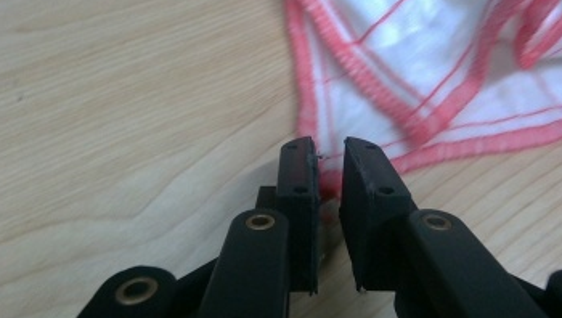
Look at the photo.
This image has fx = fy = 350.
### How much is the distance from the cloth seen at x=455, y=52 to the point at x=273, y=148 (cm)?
8.2 centimetres

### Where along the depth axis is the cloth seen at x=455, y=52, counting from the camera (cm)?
13.5 centimetres

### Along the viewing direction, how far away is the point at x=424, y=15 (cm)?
14.1 centimetres

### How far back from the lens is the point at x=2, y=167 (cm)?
12.8 centimetres

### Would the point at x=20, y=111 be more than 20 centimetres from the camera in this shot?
No

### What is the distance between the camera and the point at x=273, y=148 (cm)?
12.4 centimetres

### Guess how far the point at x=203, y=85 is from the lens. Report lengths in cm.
13.9 centimetres

